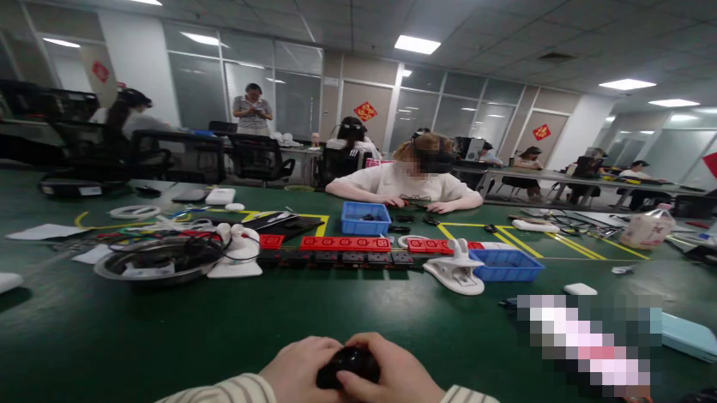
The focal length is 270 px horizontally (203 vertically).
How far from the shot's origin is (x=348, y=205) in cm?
87.3

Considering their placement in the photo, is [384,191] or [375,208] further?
[384,191]

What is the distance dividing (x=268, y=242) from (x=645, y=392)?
0.658 metres

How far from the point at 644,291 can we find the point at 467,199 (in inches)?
26.68

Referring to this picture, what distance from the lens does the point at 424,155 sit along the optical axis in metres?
1.007

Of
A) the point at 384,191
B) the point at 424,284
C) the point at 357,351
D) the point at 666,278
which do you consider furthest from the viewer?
the point at 384,191

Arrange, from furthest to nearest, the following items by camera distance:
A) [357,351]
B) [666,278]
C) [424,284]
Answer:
[666,278] → [424,284] → [357,351]

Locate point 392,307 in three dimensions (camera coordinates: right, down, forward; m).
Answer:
(0.057, 0.237, 0.424)

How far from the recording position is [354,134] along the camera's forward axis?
7.957ft

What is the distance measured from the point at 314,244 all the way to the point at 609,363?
0.534m

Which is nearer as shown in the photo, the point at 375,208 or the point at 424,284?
the point at 424,284

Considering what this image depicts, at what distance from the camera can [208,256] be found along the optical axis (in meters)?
0.466

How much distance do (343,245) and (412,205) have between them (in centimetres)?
53.7

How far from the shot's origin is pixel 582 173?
141.34 inches

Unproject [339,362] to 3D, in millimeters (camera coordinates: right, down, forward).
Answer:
(-20, 227, 268)

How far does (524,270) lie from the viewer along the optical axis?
509 millimetres

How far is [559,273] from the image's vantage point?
55.7cm

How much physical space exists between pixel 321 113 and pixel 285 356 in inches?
229.52

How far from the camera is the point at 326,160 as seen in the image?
2.658 m

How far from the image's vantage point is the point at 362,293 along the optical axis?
0.469m

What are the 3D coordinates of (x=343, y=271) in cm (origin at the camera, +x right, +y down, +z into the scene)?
(-2.8, 18.6, 53.1)

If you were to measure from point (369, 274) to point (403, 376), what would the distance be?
0.949ft
